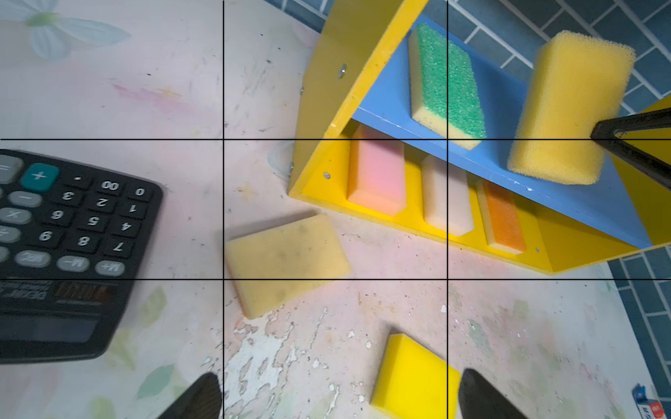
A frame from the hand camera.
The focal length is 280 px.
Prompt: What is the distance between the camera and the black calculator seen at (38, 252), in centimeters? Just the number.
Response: 19.3

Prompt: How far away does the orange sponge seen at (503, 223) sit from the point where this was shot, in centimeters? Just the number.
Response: 45.2

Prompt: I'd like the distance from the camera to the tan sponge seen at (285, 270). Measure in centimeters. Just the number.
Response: 27.0

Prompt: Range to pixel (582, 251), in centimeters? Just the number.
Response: 46.1

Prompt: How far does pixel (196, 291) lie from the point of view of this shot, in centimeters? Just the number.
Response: 24.6

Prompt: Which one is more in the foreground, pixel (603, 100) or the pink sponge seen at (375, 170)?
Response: pixel (603, 100)

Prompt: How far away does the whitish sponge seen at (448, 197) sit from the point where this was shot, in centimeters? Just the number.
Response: 39.7

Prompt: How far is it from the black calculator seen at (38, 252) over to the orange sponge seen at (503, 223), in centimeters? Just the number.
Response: 54.9

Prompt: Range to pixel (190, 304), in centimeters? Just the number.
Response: 24.0

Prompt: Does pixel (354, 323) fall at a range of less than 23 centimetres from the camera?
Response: no

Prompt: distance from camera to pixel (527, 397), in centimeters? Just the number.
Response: 36.7

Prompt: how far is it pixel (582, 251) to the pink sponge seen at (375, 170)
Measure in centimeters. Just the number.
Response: 40.0

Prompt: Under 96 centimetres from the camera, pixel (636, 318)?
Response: yes

